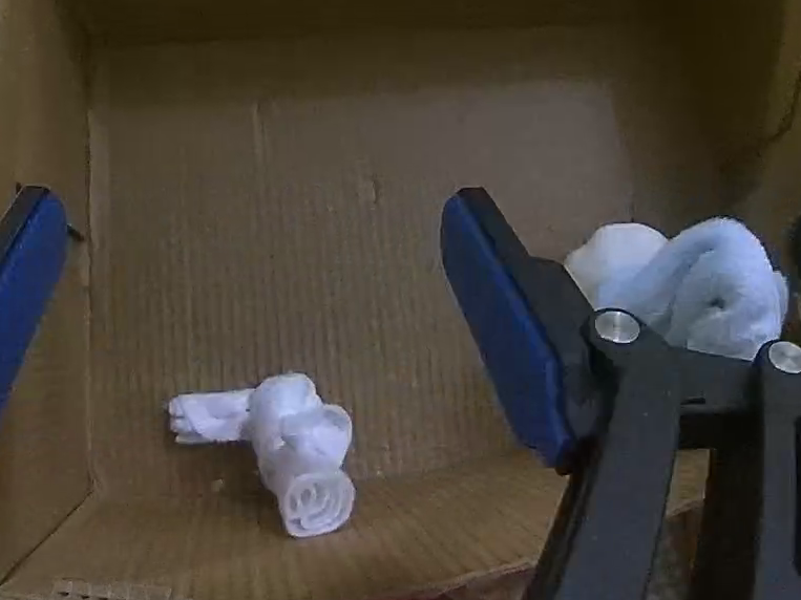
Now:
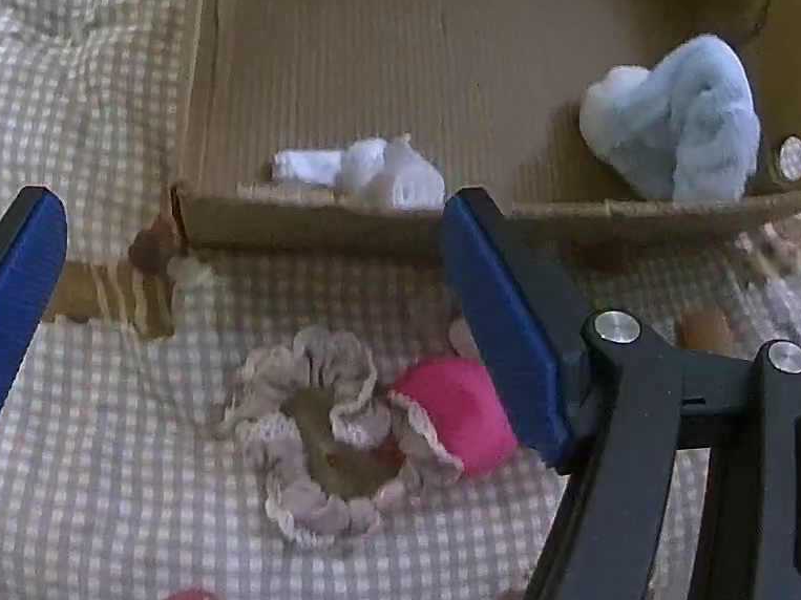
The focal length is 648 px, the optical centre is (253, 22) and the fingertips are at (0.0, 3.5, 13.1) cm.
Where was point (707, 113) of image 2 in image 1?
[717, 345]
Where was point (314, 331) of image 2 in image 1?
out of view
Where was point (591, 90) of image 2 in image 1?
[573, 257]
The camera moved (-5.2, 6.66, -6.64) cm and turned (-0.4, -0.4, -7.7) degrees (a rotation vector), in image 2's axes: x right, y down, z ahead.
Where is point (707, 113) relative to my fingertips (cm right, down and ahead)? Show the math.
In image 1: (717, 345)
Lens distortion: too large to triangulate
Depth by eye: about 19.1 cm
Right of the camera: about 16.4 cm
Down from the camera: about 3.3 cm
Offset = (right, down, depth) - fingertips = (16.4, 3.3, 19.1) - (0.0, 3.5, 13.1) = (16.4, -0.2, 6.0) cm
Would the fingertips close on that exact spot? no
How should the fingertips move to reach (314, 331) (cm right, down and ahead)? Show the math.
In image 1: out of view, so can't triangulate
Depth by eye: about 19.3 cm
Right of the camera: about 2.0 cm
Down from the camera: about 10.1 cm
Offset = (right, down, depth) - fingertips = (2.0, 10.1, 19.3) - (0.0, 3.5, 13.1) = (2.0, 6.6, 6.2) cm
Would the fingertips close on that exact spot? no
